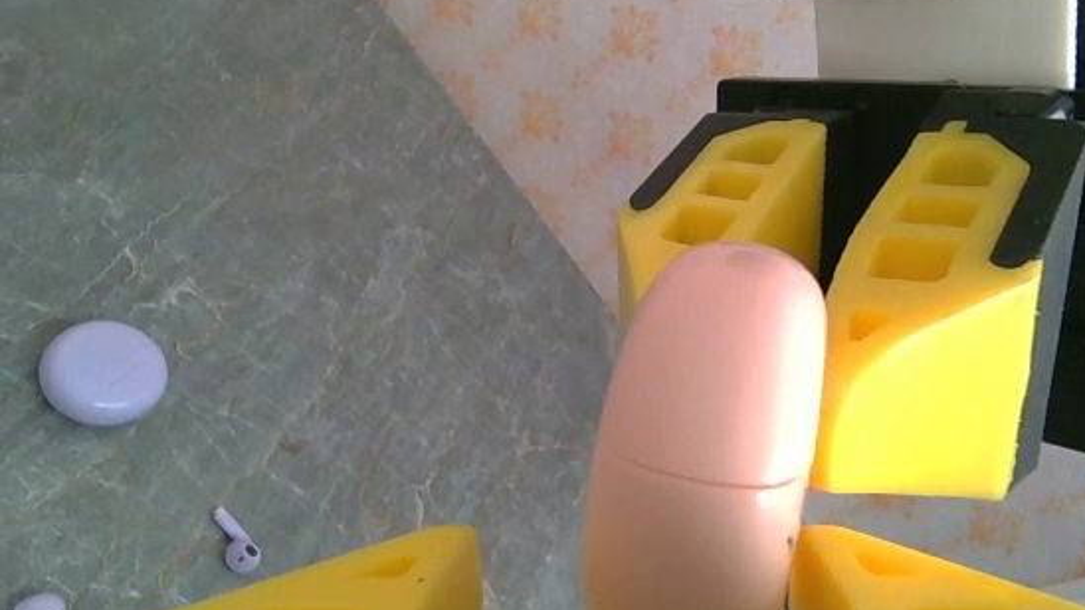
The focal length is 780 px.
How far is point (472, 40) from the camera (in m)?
0.76
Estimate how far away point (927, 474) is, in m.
0.10
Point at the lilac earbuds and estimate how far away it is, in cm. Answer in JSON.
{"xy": [240, 545], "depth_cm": 35.6}
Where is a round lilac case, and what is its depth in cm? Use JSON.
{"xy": [103, 375], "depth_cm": 33.9}
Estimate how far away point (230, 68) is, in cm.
52.5
